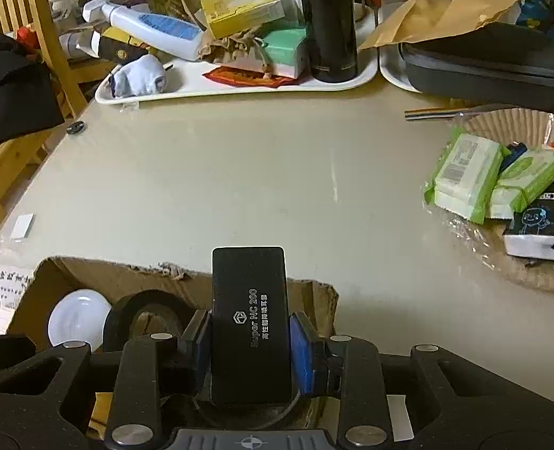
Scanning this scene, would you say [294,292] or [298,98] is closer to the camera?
[294,292]

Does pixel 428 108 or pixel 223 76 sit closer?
pixel 428 108

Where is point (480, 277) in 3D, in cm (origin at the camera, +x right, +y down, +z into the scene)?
(16.8, 4.3, 29.7)

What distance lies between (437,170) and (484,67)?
0.466 feet

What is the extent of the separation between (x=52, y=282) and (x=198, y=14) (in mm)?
409

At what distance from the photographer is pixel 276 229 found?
0.363 m

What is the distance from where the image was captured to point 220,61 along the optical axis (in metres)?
0.481

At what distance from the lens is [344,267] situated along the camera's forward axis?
12.86 inches

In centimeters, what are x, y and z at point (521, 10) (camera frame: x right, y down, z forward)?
(37.2, -31.8, 45.1)

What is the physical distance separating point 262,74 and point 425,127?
22.8 centimetres

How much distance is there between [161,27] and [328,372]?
23.71 inches

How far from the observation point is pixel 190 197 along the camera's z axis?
407mm

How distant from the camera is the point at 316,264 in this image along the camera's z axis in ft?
1.095

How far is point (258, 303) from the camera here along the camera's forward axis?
0.484 ft

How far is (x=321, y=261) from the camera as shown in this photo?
334mm

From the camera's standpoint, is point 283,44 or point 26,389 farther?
point 283,44

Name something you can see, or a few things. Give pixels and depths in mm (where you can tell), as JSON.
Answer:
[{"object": "tape roll", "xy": [143, 319]}, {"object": "cardboard box", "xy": [309, 298], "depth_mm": 250}, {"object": "black case", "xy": [249, 324], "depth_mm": 142}, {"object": "white ball", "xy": [77, 317], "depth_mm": 257}]

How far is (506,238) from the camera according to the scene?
282 millimetres
